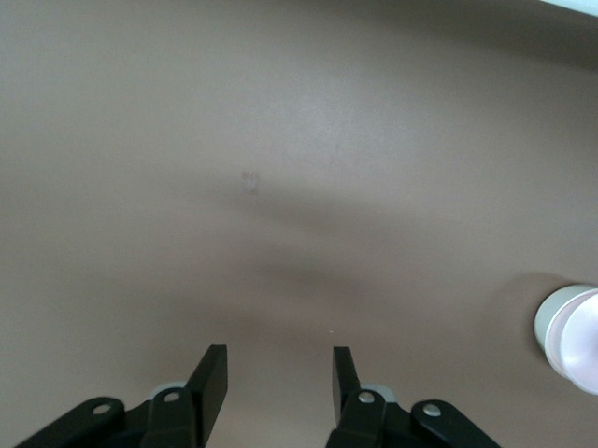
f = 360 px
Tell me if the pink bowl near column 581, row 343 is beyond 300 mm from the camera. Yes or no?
Yes.

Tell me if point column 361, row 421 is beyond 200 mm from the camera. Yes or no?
No.

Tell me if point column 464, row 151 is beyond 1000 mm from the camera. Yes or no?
No.

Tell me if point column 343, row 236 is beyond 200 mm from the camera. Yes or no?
Yes.

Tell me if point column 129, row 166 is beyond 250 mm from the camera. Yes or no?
Yes.

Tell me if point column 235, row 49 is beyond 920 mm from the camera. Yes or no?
No.

